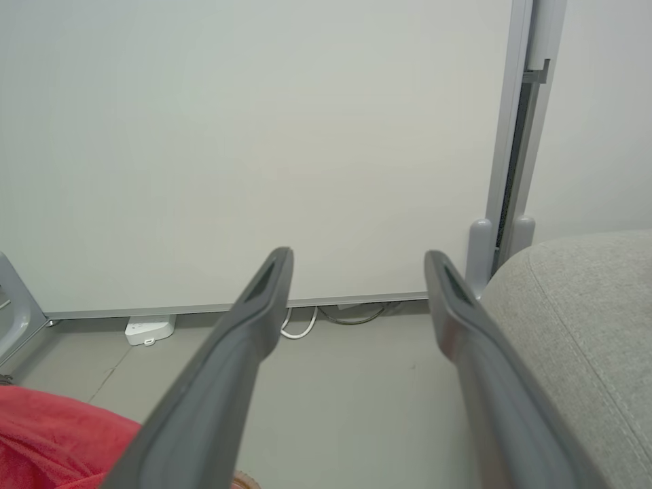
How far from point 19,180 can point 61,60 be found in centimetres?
23.5

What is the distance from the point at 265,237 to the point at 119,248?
27.7 cm

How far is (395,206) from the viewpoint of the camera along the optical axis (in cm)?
57.5

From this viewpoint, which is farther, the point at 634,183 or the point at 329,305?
the point at 329,305

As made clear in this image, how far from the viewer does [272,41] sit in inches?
18.28

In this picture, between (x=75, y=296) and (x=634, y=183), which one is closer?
(x=634, y=183)

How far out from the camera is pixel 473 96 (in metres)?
0.475

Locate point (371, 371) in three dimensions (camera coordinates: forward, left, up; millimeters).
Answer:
(618, -84, -239)

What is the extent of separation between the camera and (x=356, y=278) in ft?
2.163

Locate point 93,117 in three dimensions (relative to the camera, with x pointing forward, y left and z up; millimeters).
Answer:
(538, 357, 196)

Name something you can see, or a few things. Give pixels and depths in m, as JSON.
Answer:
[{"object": "seat", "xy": [642, 354], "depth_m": 0.187}]

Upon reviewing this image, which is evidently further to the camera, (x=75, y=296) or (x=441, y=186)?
(x=75, y=296)

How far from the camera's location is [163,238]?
2.107ft

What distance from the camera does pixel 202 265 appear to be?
66.7 centimetres

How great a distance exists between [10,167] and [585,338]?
831 millimetres

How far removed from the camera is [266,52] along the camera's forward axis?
47.2 cm

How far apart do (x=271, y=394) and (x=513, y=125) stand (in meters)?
0.610

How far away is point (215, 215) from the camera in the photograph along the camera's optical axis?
61.0cm
